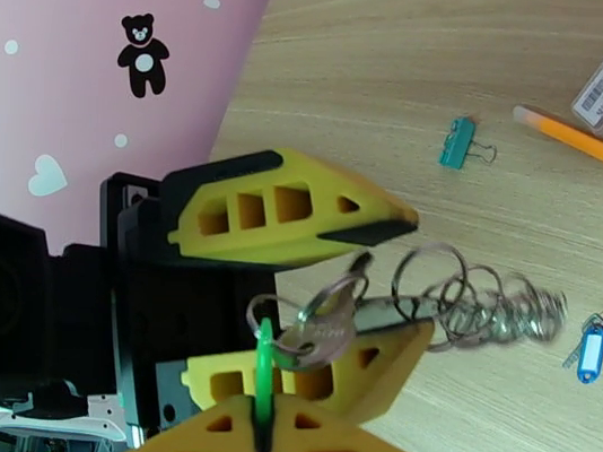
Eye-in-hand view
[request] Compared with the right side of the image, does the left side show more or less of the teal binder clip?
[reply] Less.
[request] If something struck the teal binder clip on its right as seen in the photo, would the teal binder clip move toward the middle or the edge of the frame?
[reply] The middle.
